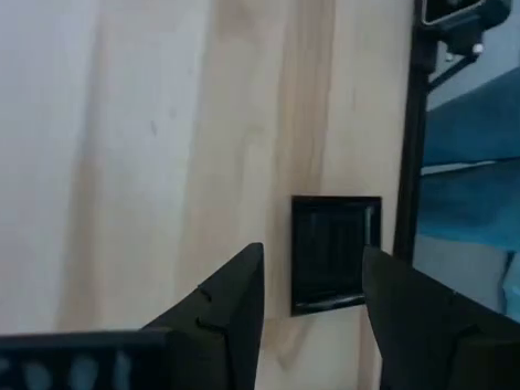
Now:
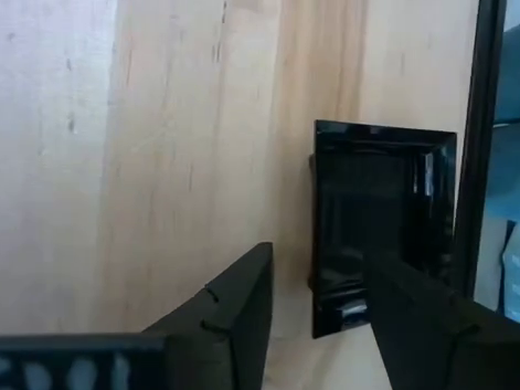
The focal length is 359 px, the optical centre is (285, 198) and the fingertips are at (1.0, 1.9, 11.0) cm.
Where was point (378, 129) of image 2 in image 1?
[331, 197]
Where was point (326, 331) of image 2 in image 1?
[301, 313]
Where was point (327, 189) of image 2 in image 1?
[300, 231]
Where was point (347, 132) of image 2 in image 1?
[312, 200]
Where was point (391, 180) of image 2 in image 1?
[342, 225]
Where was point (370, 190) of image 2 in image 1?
[328, 231]
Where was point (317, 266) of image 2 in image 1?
[295, 275]
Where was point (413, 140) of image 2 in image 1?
[355, 202]
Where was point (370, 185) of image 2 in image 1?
[328, 228]
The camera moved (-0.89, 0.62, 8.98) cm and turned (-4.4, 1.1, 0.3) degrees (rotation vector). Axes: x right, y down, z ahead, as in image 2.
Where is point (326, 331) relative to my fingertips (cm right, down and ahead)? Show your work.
Match in image 1: (301, 313)
Lens distortion: small
With the camera's turn undone = (301, 313) rotated by (4.4, -1.1, -0.3) degrees = (294, 283)
Disparity in y = 283 - 331 = -48 px
Pixels from centre = 283 - 198 = 85 px
Depth = (focal length * move down - pixels from centre * move ahead) / disparity = (359 * 0.62 - 85 * 8.98) / (-48) = (222.58 - 763.3) / (-48) = -540.72 / (-48) = 11.3 cm
Right of the camera = (x - centre x) * depth / focal length = (326 - 285) * 11.3 / 359 = 1.3 cm
Down from the camera = (y - centre y) * depth / focal length = (331 - 198) * 11.3 / 359 = 4.2 cm
Offset = (right, down, depth) - fingertips = (1.3, 4.2, 11.3) - (1.0, 1.9, 11.0) = (0.3, 2.3, 0.3) cm
Between the fingers? no
